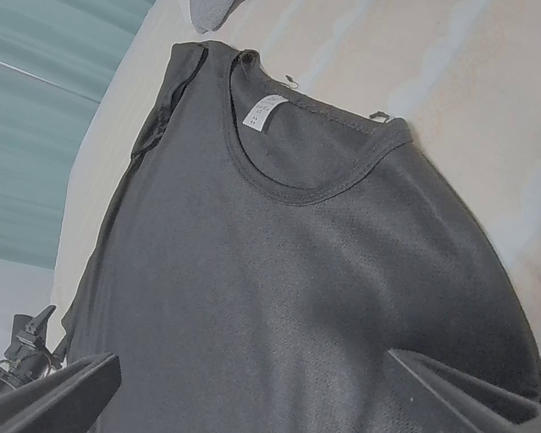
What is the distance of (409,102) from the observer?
13.4 centimetres

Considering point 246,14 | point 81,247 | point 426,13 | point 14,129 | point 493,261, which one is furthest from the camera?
point 14,129

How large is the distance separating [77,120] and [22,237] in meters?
1.146

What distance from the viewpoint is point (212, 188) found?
0.763ft

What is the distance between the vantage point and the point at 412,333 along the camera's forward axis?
0.104 meters

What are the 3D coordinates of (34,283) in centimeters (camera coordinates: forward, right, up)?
(195.8, -195.4, -57.4)

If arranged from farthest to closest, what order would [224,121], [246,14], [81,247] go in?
[81,247] → [246,14] → [224,121]

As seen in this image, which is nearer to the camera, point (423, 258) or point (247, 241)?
point (423, 258)

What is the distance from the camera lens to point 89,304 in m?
0.404

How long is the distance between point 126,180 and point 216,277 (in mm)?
271

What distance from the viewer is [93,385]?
0.228 feet

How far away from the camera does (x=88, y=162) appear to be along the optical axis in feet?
2.795

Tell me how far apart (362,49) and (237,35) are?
0.573 ft

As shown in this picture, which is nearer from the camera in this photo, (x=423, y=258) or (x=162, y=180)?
(x=423, y=258)

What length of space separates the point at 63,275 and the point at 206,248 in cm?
73.5

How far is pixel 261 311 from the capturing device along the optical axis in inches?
6.44

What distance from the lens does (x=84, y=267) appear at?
0.508 meters

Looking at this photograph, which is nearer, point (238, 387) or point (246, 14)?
point (238, 387)

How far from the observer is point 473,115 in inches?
4.34

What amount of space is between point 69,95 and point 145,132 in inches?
56.79

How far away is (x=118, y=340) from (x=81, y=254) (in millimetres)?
357

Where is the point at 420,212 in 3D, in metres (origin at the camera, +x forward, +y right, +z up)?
(0.112, 0.061, 0.001)

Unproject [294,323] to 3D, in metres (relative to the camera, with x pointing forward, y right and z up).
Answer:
(0.145, 0.013, -0.055)
